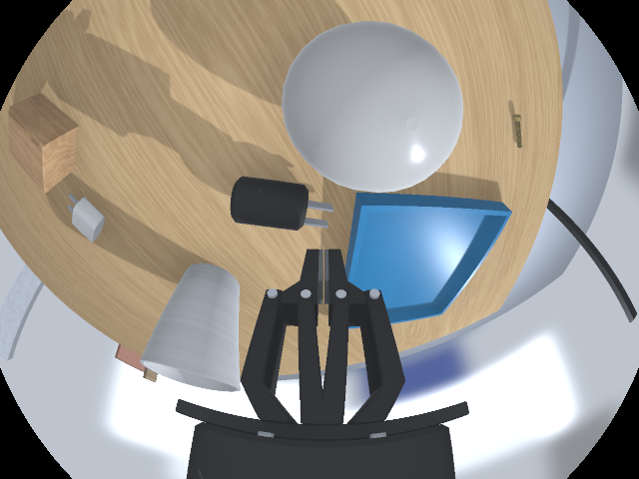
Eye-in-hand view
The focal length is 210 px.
the bolt at (516, 120) depth - 9.7 centimetres
foreground pick, the cup at (199, 331) vs the ball at (372, 106) - The ball
larger camera distance the tray at (419, 248) or the charger at (274, 204) - The tray
camera depth of the plug at (86, 218) - 11.1 centimetres
estimated 3D distance, the charger at (274, 204) to the ball at (372, 106) - 8.2 centimetres
the spot at (137, 200) depth estimate - 13.0 centimetres
